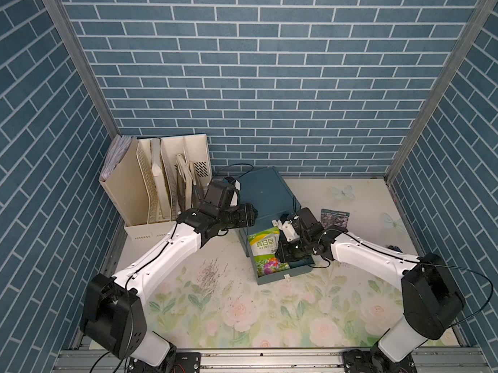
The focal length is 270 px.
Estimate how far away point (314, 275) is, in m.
0.94
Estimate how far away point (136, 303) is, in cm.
41.9
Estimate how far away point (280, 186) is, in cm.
91.1
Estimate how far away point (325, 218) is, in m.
1.09
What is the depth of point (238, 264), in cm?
96.4
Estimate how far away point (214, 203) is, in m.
0.63
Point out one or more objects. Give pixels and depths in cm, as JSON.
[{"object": "white file organizer rack", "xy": [180, 173], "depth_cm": 95.9}, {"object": "white book in rack", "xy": [157, 168], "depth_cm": 88.9}, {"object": "beige folder with papers", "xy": [122, 172], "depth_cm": 84.7}]
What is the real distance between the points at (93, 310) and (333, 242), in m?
0.49
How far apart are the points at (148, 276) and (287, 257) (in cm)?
42.7
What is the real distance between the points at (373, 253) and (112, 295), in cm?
50.9
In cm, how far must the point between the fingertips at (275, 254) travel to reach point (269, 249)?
2.4
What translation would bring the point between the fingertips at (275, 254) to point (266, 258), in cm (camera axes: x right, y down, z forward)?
-3.0, 1.1, -0.9
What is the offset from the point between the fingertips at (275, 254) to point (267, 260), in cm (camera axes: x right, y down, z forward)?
-2.8, 1.8, -0.6
